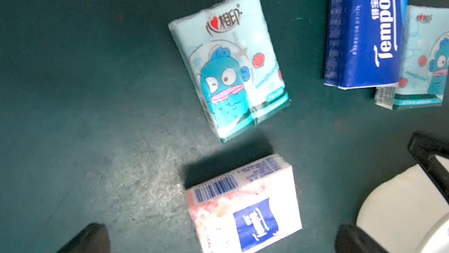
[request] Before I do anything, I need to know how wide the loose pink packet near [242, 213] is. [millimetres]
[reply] roughly 71 millimetres
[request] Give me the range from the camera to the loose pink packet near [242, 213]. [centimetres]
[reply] roughly 16.1 centimetres
